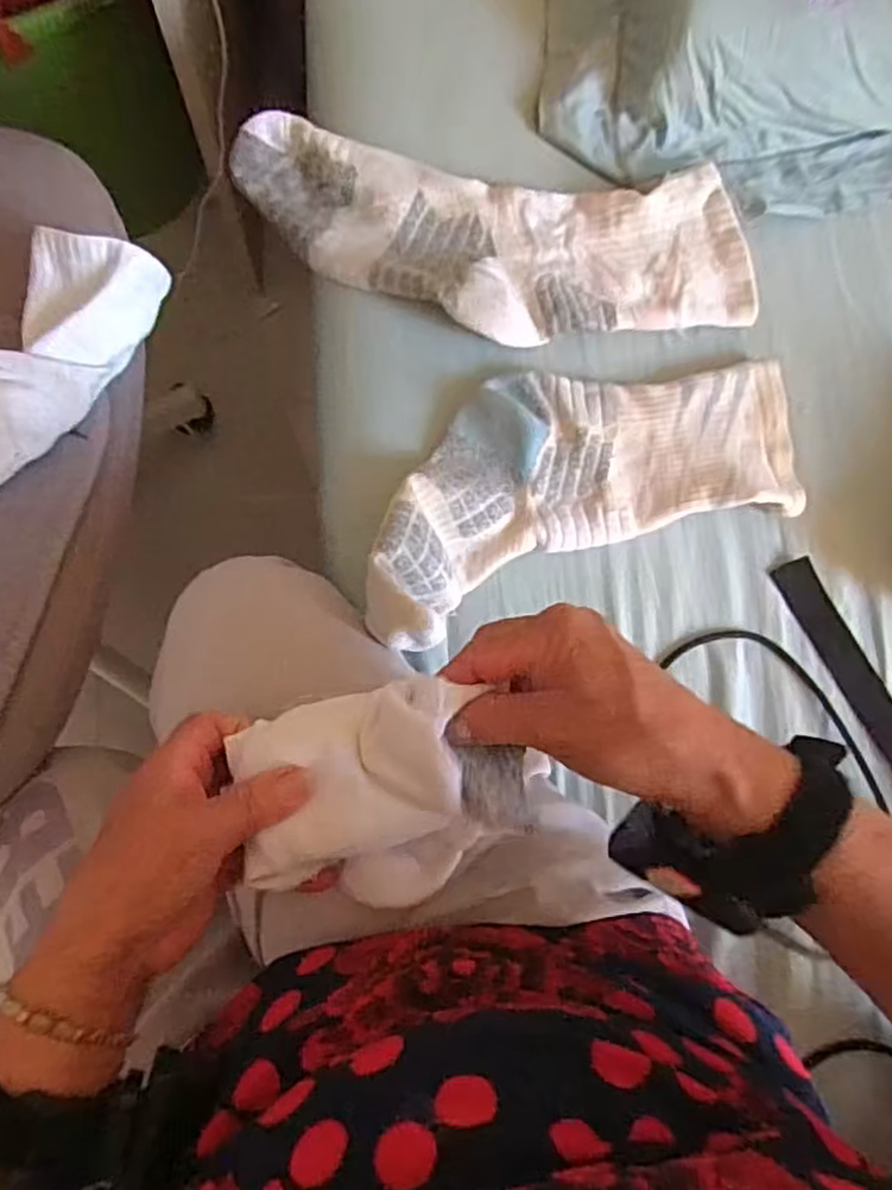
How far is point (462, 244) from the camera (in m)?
0.482
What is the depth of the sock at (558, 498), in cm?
47.2
